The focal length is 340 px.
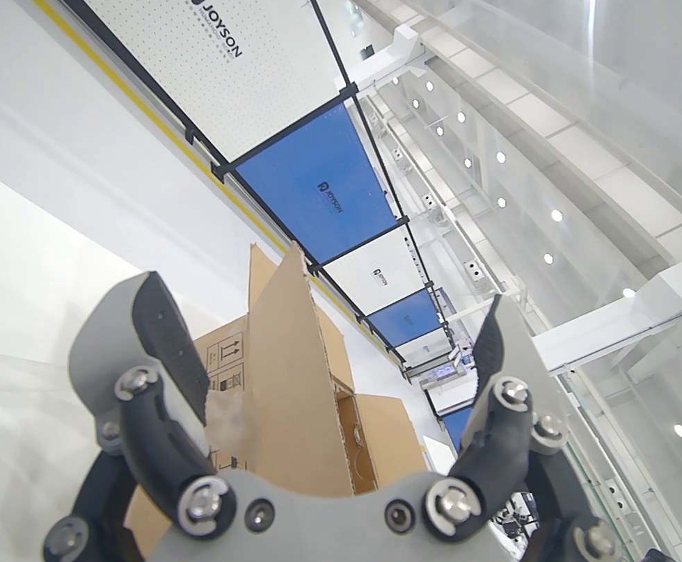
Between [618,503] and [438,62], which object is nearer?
[618,503]

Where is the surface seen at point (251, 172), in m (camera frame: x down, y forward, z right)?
(-0.825, 2.498, -0.677)

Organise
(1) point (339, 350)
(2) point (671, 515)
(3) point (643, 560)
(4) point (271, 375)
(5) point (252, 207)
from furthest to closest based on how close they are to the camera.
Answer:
1. (2) point (671, 515)
2. (5) point (252, 207)
3. (3) point (643, 560)
4. (1) point (339, 350)
5. (4) point (271, 375)

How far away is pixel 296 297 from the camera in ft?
0.870

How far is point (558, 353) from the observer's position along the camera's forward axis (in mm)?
6503

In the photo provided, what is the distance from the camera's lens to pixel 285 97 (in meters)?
2.137

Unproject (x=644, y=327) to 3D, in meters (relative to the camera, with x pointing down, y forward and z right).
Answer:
(0.862, 5.949, 5.535)

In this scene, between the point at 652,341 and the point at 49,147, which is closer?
the point at 49,147

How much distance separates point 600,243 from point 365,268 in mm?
6194

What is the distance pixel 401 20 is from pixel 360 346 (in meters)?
8.792

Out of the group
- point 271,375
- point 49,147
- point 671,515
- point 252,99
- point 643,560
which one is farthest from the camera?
point 671,515

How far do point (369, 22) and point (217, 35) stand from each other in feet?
30.396

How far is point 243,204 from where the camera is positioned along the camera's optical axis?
257.6cm

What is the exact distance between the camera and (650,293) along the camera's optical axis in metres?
5.867

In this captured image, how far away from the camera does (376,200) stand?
3.019 meters

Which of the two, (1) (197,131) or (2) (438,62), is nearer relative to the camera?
(1) (197,131)

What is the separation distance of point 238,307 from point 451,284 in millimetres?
7549

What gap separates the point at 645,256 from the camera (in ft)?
20.502

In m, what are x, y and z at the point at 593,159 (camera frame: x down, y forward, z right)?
(-2.370, 6.416, 4.914)

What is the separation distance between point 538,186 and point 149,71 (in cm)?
835.6

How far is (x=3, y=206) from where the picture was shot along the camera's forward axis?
0.315 metres

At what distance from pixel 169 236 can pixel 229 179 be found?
1.124m

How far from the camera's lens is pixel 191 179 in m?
1.995
